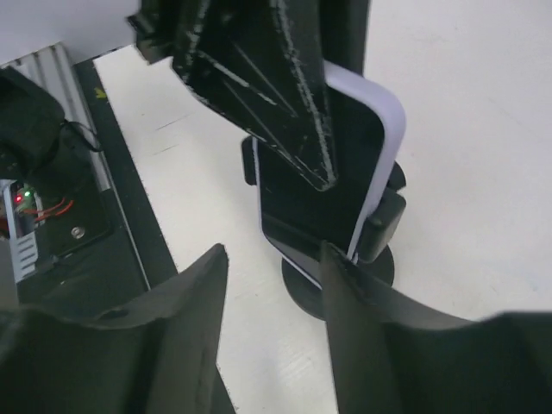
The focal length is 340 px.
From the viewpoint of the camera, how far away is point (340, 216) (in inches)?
7.41

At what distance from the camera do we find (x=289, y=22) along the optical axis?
0.350 feet

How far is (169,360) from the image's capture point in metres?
0.069

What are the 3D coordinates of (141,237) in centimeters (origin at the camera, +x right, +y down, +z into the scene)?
(-15.6, 3.0, 38.5)

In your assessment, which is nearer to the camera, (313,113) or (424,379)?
(424,379)

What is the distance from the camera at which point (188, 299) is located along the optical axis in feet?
0.282

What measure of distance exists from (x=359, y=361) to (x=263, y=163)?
0.473 ft

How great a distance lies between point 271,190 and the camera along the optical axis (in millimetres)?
218

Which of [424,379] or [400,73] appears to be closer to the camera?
[424,379]

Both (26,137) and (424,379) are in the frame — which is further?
(26,137)

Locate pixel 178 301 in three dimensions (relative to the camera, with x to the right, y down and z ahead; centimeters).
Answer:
(-2.5, 2.3, 8.4)

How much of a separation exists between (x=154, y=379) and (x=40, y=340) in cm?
3.0

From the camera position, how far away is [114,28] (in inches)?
23.61

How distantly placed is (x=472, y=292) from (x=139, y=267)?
341 millimetres

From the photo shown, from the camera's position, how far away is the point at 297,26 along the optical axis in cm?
10.9

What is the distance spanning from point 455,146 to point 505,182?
0.223ft

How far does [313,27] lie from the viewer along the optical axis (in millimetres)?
113

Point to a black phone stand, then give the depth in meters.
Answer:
[303,291], 0.322 meters
